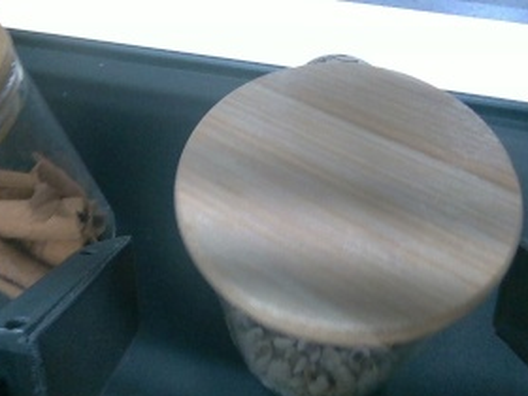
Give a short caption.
Jars of dried goods seen from above
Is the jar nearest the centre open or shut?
It is shut, with its lid on.
Depth of the round wooden lid at (347, 198) from the viewer in cm?
7.6 centimetres
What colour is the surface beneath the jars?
It is a dark blue-green grey.
Tell me if the round wooden lid at (347, 198) would slide into a 3 centimetres opening without touching the sides.
nope
